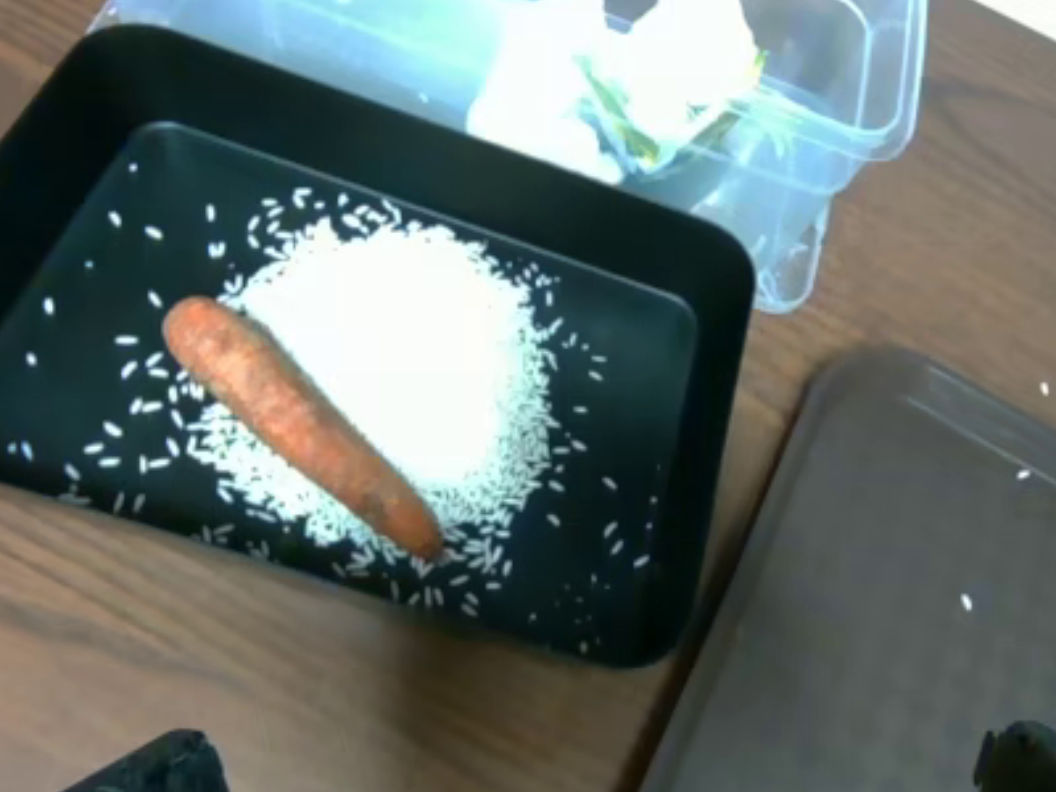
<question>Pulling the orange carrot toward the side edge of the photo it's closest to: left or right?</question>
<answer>left</answer>
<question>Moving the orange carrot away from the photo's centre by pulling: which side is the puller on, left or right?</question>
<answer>left</answer>
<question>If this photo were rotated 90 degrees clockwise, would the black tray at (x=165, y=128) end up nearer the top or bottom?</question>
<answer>top</answer>
